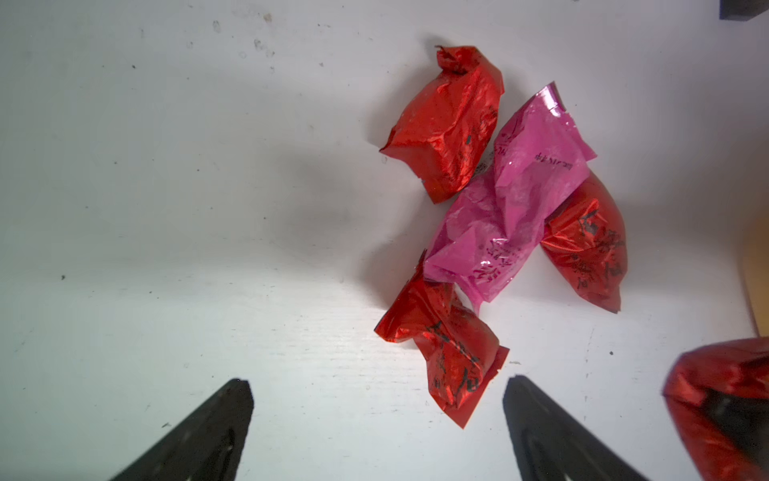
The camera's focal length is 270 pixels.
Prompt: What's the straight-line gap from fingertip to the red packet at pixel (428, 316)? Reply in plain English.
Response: approx 5.7 cm

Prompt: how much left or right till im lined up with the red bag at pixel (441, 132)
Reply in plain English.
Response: From here, 3.2 cm to the right.

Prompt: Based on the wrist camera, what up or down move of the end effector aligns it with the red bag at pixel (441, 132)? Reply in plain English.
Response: I'd say 7.0 cm up.

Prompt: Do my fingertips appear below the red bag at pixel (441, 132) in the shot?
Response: Yes.

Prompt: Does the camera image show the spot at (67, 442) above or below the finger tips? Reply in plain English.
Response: The spot at (67, 442) appears below the finger tips in the camera image.

